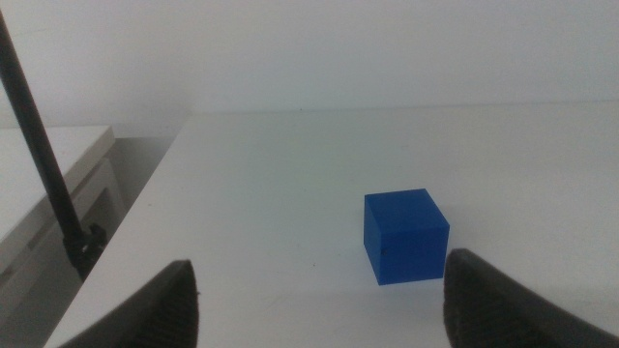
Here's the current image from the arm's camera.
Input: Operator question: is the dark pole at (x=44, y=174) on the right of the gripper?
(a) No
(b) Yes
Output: (a)
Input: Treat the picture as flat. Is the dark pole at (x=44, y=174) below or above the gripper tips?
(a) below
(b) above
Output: (b)
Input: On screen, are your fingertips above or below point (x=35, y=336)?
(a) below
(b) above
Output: (b)
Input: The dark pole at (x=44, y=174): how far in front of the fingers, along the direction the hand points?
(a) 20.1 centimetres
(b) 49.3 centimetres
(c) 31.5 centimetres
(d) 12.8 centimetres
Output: (c)
